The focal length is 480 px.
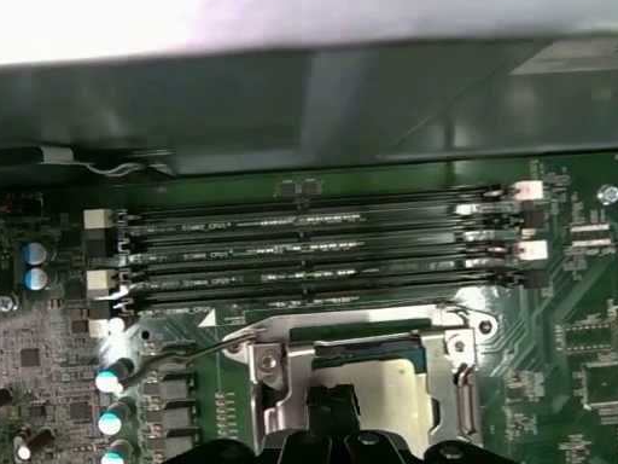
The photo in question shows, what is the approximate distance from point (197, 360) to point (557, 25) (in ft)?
0.514

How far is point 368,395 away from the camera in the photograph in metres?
0.174

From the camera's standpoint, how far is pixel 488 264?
18.0 centimetres

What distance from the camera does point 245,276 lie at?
0.178 metres

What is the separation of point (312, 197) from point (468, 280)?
6.7 centimetres

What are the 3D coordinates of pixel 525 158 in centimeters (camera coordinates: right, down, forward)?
(7.9, -2.7, 17.5)

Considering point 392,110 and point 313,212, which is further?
point 313,212

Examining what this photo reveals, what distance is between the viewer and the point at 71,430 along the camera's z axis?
176 mm

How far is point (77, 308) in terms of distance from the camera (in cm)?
17.6

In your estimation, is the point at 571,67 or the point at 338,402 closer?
the point at 571,67

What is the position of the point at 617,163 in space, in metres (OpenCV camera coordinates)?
(0.120, -0.027, 0.185)

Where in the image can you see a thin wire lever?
[196, 353]

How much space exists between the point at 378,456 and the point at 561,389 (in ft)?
0.381

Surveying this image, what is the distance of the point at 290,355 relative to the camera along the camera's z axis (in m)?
0.172

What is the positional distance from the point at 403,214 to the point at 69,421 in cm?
14.6

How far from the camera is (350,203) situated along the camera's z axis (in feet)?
0.585

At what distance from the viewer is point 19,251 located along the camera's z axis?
175 mm

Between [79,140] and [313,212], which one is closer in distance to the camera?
[79,140]
